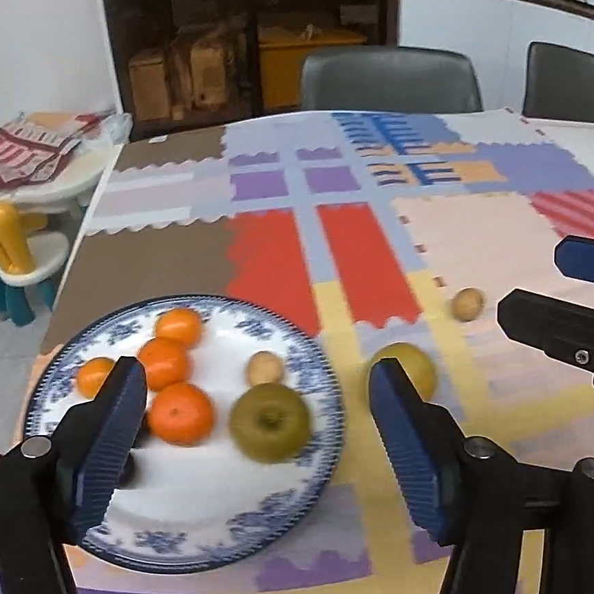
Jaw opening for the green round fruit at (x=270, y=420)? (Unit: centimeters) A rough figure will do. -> Approx. 5 centimeters.
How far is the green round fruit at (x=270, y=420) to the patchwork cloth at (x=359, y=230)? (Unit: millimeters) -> Approx. 252 millimeters.
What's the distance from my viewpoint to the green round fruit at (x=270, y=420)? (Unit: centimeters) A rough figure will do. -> Approx. 22 centimeters.
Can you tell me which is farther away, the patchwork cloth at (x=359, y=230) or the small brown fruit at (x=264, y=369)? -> The patchwork cloth.
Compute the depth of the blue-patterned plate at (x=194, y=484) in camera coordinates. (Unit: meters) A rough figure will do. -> Approx. 0.23 meters.
